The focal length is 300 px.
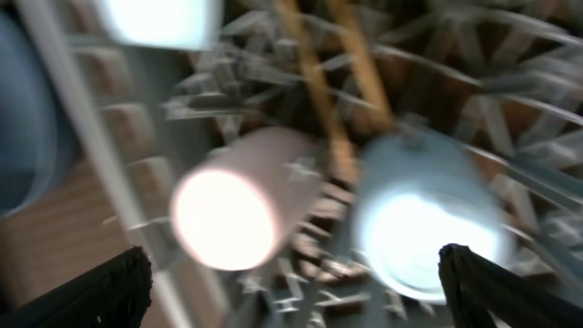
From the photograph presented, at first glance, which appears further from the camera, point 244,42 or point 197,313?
point 244,42

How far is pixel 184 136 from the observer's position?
9.01 inches

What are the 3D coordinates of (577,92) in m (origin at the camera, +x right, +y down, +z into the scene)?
(0.163, -0.040, 0.166)

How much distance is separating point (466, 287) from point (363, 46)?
15.3cm

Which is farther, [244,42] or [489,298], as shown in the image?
[244,42]

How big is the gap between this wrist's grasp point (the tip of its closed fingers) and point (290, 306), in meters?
0.183

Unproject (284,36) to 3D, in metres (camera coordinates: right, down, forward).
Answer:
(-0.003, -0.088, 0.206)

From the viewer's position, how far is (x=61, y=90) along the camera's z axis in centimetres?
25.7

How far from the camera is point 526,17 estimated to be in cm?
16.2

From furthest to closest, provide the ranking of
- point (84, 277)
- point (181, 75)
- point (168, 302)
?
1. point (181, 75)
2. point (168, 302)
3. point (84, 277)

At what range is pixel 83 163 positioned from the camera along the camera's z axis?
0.308 m

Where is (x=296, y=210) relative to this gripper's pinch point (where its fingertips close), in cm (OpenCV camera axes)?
(0.4, -0.9, 7.0)

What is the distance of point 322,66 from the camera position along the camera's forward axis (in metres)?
0.204

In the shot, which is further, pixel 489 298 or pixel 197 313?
pixel 197 313

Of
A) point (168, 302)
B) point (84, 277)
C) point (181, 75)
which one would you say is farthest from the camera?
point (181, 75)

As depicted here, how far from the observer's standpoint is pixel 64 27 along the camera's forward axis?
17.0 cm

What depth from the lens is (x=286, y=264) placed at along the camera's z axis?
0.252m

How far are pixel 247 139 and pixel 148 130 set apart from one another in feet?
0.241

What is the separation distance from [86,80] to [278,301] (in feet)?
0.715

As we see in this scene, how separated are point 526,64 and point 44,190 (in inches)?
15.48

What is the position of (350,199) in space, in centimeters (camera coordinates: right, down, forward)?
(4.8, 2.9, 23.0)

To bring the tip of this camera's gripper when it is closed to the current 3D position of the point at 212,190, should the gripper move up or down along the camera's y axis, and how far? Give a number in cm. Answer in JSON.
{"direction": "up", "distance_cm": 2.1}

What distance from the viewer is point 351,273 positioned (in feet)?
0.807

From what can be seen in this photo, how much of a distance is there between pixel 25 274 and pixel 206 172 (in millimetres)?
402

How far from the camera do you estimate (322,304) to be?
24.7 centimetres

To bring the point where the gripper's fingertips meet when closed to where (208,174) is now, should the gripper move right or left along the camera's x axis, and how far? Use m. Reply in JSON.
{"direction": "left", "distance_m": 0.038}

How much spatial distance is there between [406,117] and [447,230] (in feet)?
0.358
